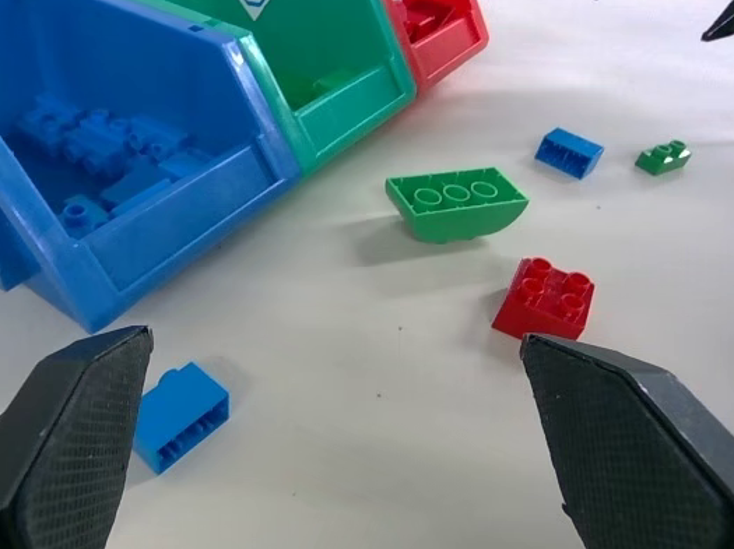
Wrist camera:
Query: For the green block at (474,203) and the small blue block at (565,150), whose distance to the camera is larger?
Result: small blue block
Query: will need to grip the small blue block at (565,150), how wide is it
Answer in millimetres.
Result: 22
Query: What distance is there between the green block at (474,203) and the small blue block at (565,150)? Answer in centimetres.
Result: 9.9
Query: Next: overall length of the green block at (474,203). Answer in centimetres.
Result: 6.0
